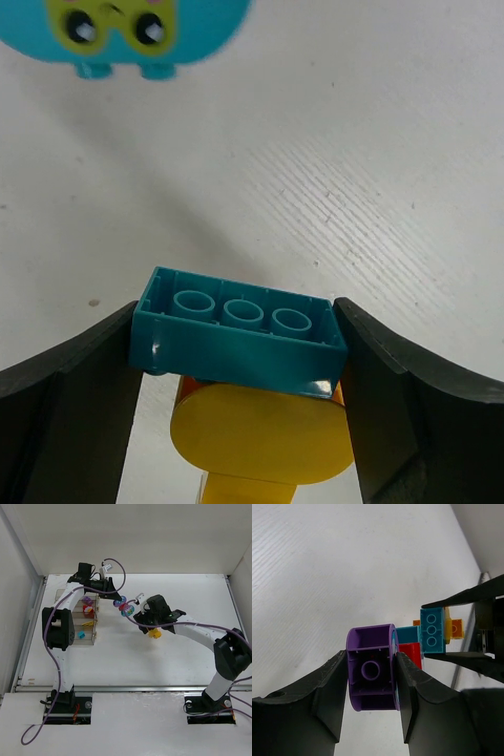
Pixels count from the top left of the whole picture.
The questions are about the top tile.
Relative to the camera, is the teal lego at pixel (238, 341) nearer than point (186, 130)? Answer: yes
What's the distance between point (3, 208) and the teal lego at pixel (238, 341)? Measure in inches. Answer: 6.8 in
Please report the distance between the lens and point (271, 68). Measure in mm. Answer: 222 mm
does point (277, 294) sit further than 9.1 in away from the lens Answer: no
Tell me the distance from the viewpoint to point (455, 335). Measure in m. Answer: 0.244 m
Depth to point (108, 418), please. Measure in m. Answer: 0.105 m
